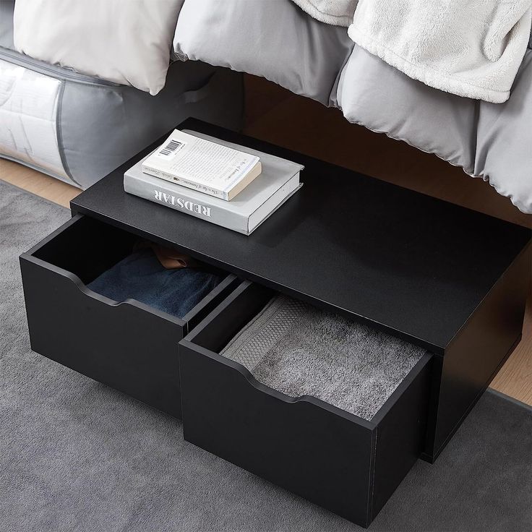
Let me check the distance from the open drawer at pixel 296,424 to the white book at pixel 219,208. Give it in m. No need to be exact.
approximately 0.4 m
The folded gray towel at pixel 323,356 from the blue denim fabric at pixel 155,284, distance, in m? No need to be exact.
approximately 0.4 m
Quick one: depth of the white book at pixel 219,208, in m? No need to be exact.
approximately 2.2 m
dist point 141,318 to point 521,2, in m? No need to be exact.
approximately 0.8 m
